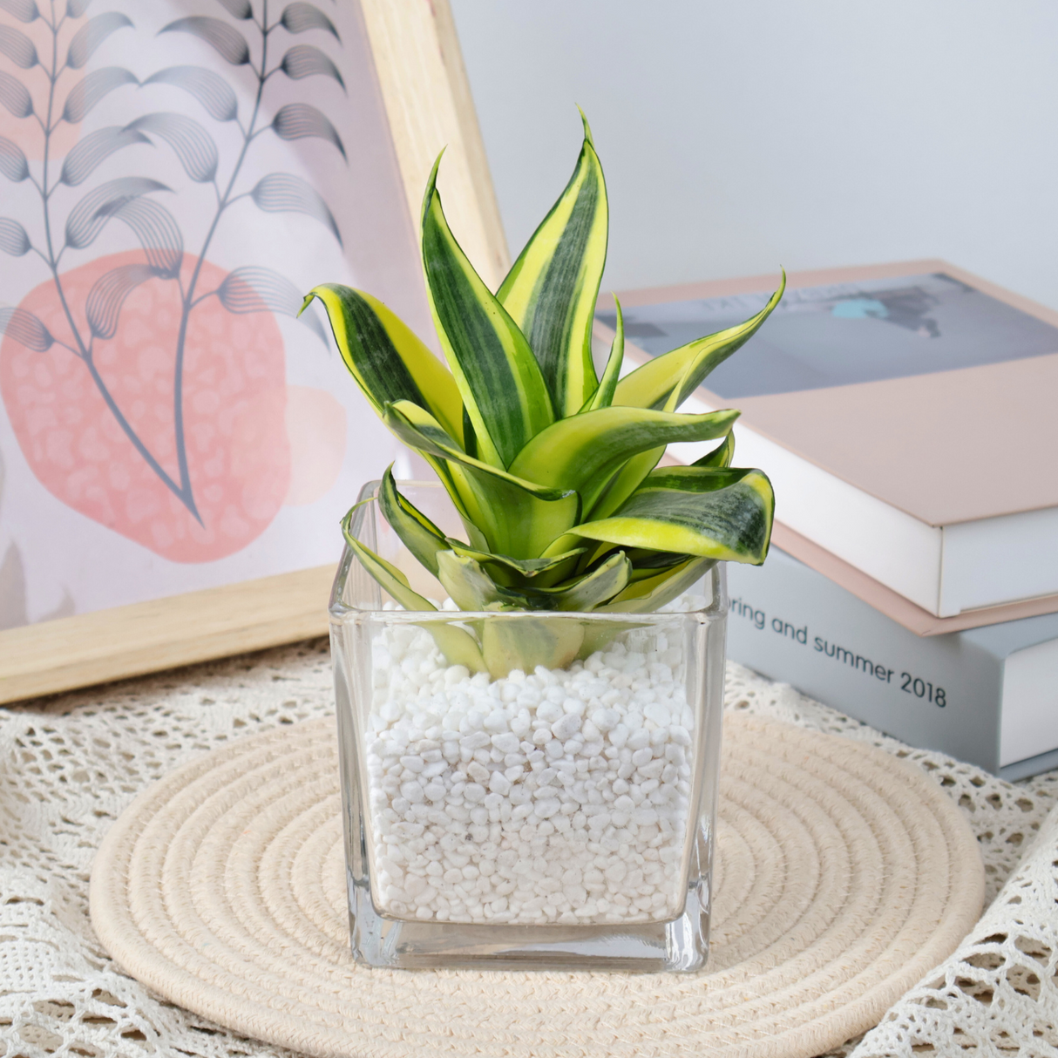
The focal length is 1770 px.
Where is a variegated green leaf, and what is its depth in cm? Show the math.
Location: (481, 344)
Opposite edges: (435, 164), (519, 450)
Size in the image = √((519 − 435)² + (450 − 164)²) = 298 px
True size ≈ 7.7 cm
Depth = focal length × true size / size in the image = 1770 × 7.7 / 298 = 45.7 cm
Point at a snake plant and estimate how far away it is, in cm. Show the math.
Location: (546, 434)
Opposite edges: (423, 201), (656, 607)
Size in the image = √((656 − 423)² + (607 − 201)²) = 468 px
True size ≈ 12.3 cm
Depth = focal length × true size / size in the image = 1770 × 12.3 / 468 = 46.5 cm
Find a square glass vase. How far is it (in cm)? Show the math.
Location: (525, 770)
Opposite edges: (347, 550), (681, 969)
Size in the image = √((681 − 347)² + (969 − 550)²) = 536 px
True size ≈ 14.4 cm
Depth = focal length × true size / size in the image = 1770 × 14.4 / 536 = 47.6 cm
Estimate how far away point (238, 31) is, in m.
0.680
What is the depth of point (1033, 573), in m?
0.582
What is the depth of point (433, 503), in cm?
56.3
